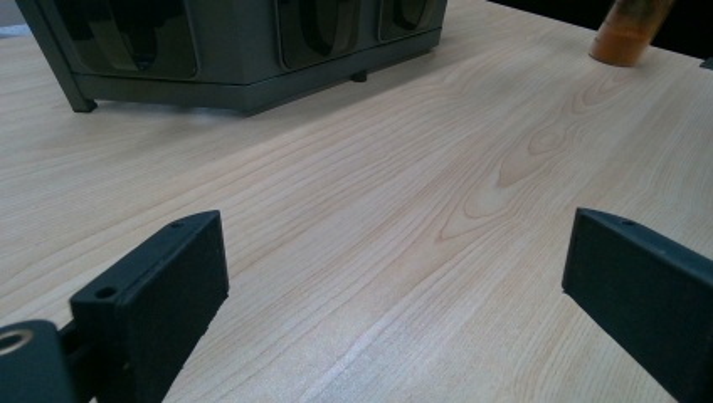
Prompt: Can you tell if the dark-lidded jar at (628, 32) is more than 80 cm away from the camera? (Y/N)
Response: N

